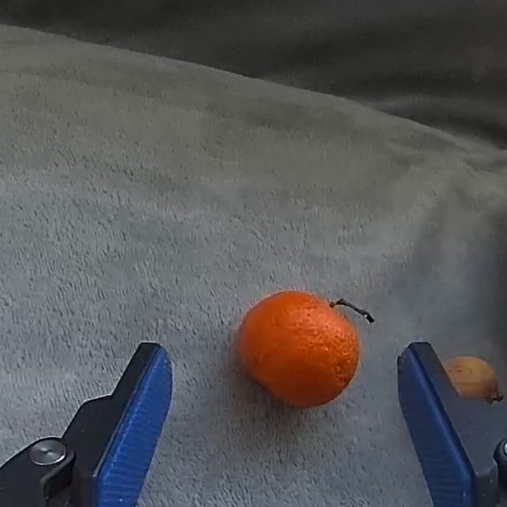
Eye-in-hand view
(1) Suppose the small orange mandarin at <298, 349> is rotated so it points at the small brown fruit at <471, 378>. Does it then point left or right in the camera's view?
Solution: right
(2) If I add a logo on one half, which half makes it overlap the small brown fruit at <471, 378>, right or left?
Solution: right
